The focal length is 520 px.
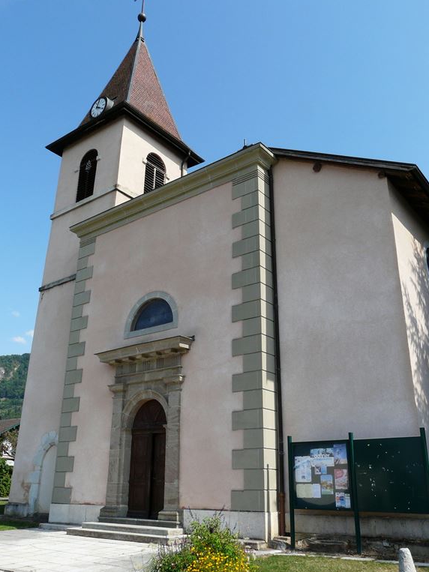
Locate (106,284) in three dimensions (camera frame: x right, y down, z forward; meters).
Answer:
(-3.10, -0.04, 14.71)

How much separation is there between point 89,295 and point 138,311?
2.25 m

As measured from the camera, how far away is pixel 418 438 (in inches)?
328

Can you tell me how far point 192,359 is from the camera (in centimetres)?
1167

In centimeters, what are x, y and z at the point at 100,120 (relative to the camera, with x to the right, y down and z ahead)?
(-414, -603, 1874)

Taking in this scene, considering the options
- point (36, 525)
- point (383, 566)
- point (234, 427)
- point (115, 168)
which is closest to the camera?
point (383, 566)

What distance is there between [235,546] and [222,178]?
28.9 feet

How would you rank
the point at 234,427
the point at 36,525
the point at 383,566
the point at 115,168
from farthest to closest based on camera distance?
the point at 115,168 > the point at 36,525 > the point at 234,427 > the point at 383,566

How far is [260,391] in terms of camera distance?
33.6 feet

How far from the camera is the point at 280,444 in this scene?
10.3 metres

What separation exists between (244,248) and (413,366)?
4423mm

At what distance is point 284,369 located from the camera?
423 inches

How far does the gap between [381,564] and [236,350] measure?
485 cm

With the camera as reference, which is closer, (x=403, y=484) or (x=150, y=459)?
(x=403, y=484)

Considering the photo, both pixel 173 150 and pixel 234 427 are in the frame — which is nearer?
pixel 234 427

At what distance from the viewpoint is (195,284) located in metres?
12.4

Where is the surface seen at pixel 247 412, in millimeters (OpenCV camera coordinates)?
(653, 2540, 10328)

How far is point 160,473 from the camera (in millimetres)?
11823

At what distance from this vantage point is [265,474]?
9.75 m

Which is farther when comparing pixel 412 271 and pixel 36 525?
pixel 36 525

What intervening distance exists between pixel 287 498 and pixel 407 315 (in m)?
4.17

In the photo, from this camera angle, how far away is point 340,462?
8.98 meters

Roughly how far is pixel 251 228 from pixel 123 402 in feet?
17.3
